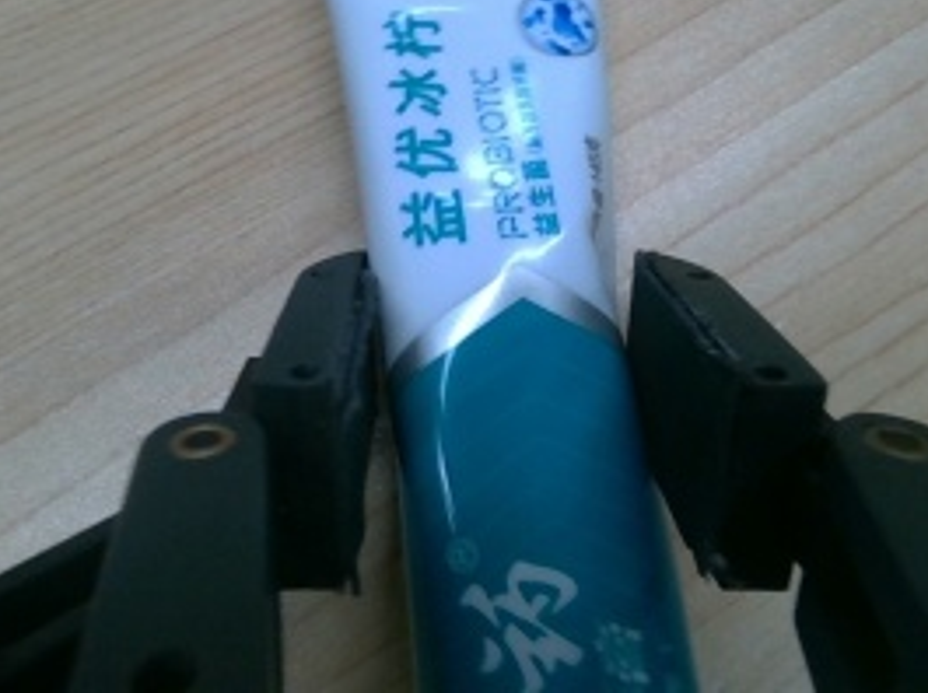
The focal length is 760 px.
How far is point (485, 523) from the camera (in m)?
0.076
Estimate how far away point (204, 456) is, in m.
0.066
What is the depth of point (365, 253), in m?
0.096
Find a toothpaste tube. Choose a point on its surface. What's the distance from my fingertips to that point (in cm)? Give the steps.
Where the fingertips would meet: pixel (489, 323), depth ≈ 11.4 cm
Toothpaste tube: pixel (544, 600), depth ≈ 7.2 cm
Forward = object depth − fingertip depth = 7.2 − 11.4 = -4.2 cm
Right of the fingertips ≈ 0.2 cm
Down from the fingertips ≈ 2.4 cm
Distance = √(forward² + right² + down²) = √((-4.2)² + 0.2² + 2.4²) = 4.8 cm
